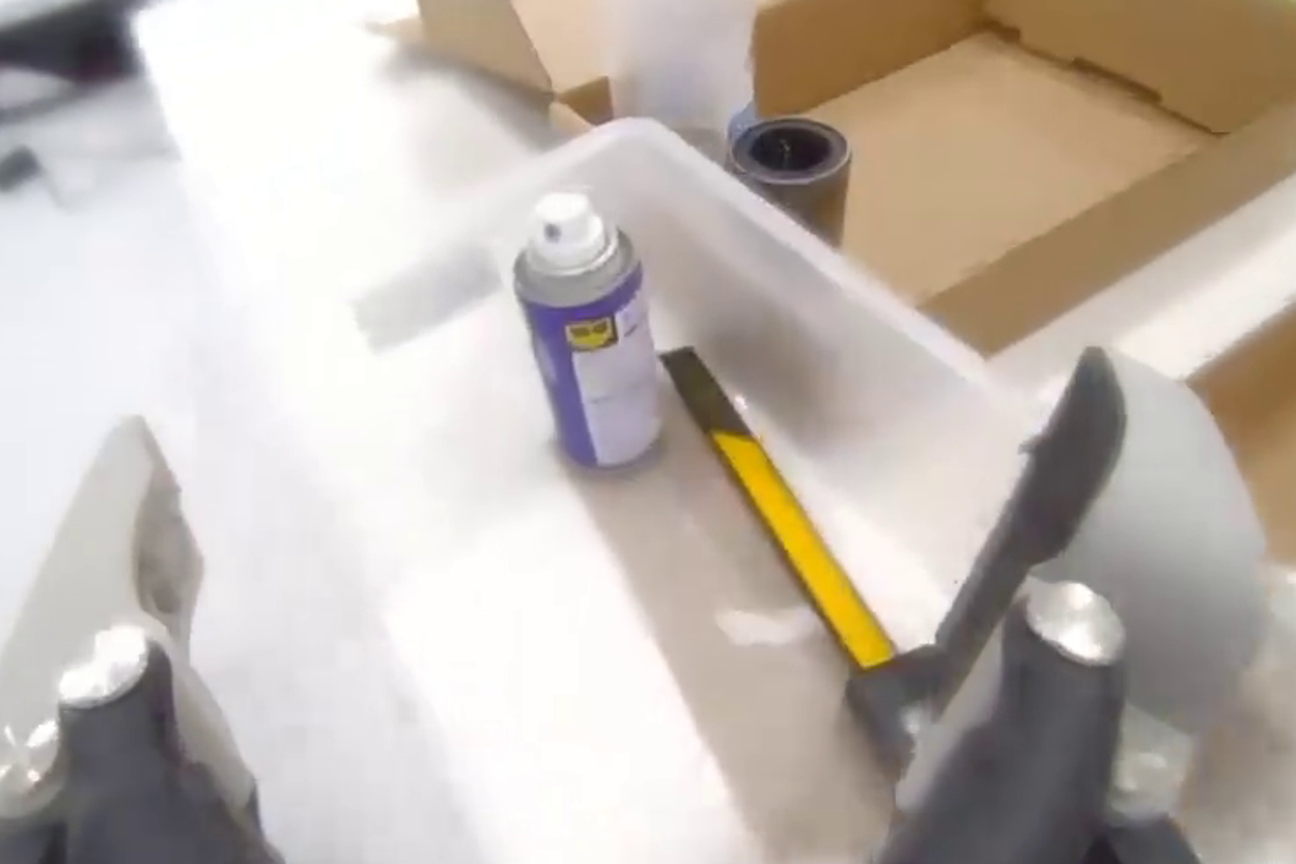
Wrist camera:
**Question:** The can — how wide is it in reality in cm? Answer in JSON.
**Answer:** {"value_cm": 4.1}

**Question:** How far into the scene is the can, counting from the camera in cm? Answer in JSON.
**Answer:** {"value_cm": 28.6}

